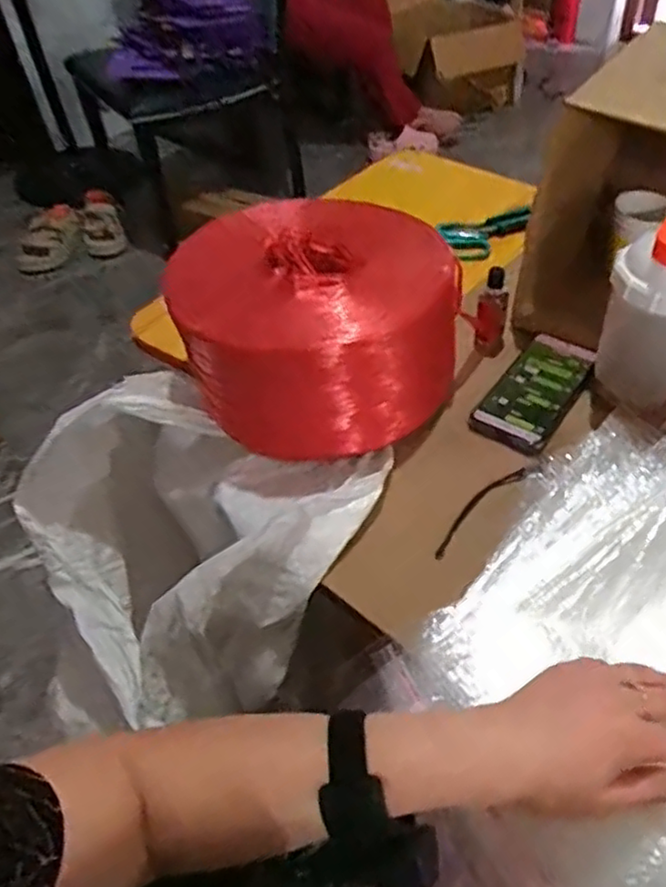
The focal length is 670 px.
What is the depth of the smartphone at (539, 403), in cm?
68.8
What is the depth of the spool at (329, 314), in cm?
65.5
